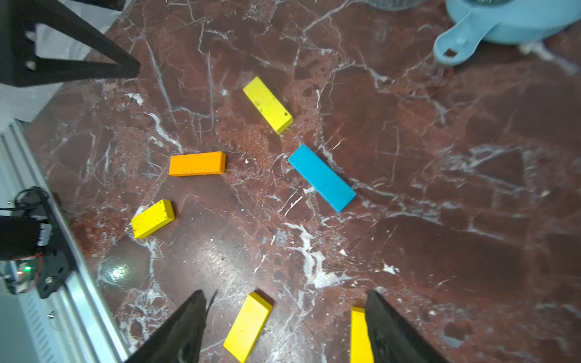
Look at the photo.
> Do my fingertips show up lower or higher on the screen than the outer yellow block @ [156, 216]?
Lower.
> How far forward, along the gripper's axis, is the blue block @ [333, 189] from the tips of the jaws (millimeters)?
151mm.
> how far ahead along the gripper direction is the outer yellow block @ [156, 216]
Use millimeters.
183mm.
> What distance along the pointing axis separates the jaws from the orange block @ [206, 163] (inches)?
8.5in.
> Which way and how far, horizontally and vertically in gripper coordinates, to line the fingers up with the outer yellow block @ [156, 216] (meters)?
Left: 0.188m, then down: 0.086m.
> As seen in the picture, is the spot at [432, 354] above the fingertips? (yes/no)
No.
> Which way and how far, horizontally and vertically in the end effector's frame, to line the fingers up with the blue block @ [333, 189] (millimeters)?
Right: 58mm, then down: 27mm.
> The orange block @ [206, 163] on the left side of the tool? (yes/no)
Yes.
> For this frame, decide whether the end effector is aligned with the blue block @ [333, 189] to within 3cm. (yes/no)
No.
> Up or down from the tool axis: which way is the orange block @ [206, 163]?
Down.
